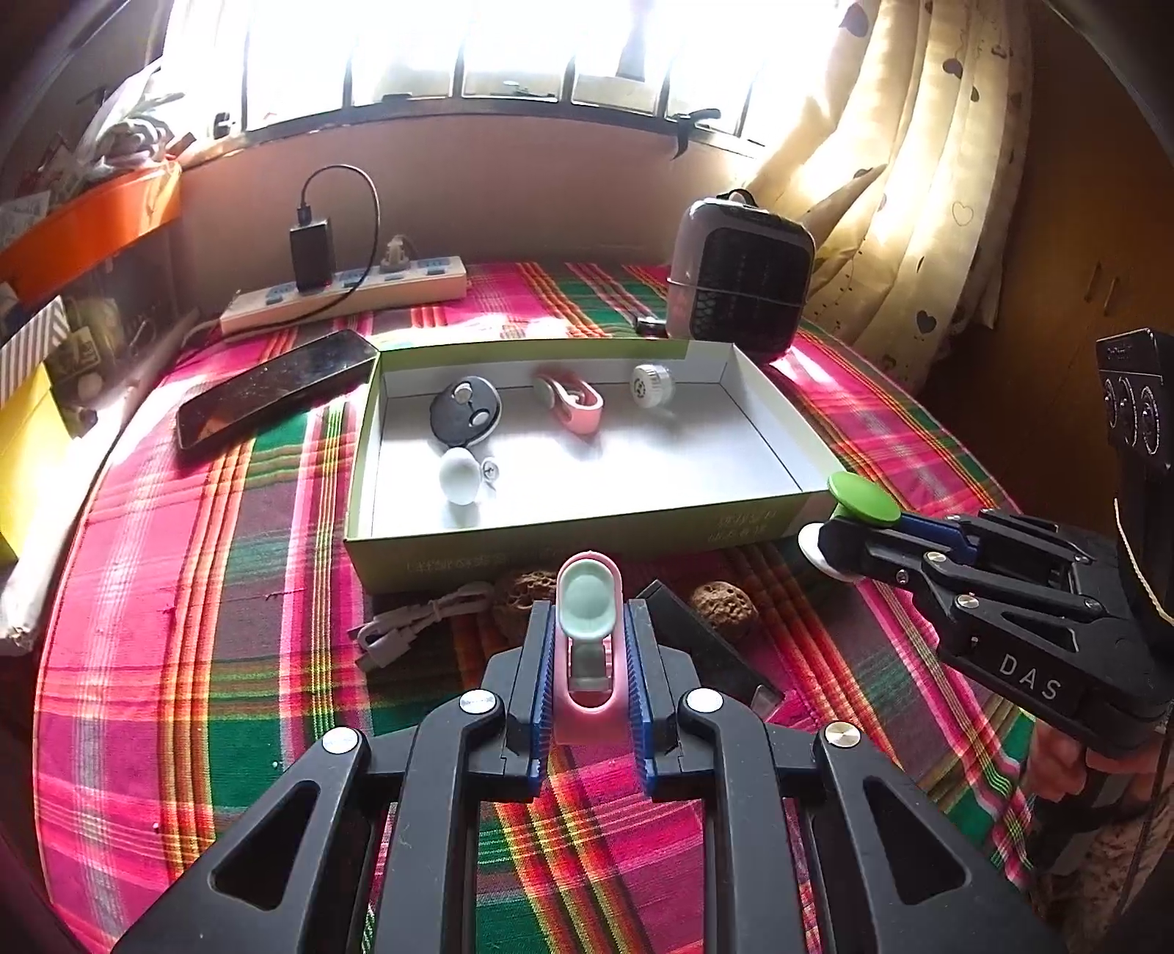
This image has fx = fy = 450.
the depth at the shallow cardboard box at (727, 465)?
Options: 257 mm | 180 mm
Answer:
257 mm
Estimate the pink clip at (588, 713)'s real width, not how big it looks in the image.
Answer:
16 mm
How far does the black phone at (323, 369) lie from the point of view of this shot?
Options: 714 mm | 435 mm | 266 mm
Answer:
266 mm
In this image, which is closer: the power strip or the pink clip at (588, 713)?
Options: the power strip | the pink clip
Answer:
the pink clip
